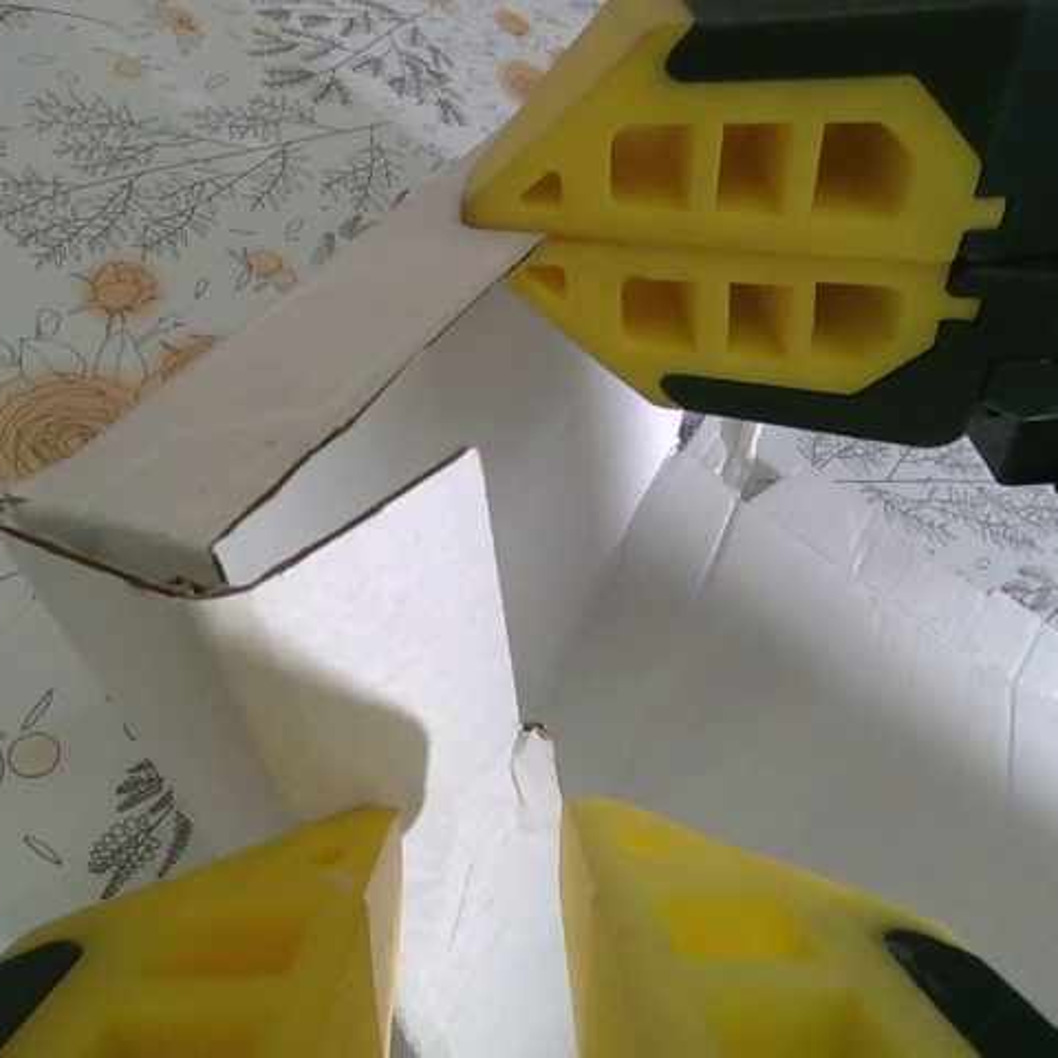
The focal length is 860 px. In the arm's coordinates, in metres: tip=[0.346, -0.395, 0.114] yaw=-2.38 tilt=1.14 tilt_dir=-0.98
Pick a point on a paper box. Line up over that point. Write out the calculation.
Paper box: pixel (397, 534)
Going straight down, the gripper lands at: (313, 992)
Gap right in the picture ≈ -0.019 m (as if seen from straight overhead; perspective puts the point's pixel right of the landing spot)
Gap up in the picture ≈ 0.018 m
Picture right, in the arm's axes = (cos(yaw), sin(yaw)) = (cos(-2.38), sin(-2.38)) = (-0.724, -0.690)
Picture up, in the arm's axes = (-sin(yaw), cos(yaw)) = (0.690, -0.724)
Move = gap right × picture right + gap up × picture up = -0.019 × (-0.724, -0.690) + 0.018 × (0.690, -0.724) = (0.026, 0.000) m
Target = tip + move = (0.346, -0.395) + (0.026, 0.000) = (0.372, -0.395) m
Length of the move = √(0.026² + 0.000²) = 0.026 m
Already lined up (within 0.02 m)? 0.026 ≥ 0.02, so no
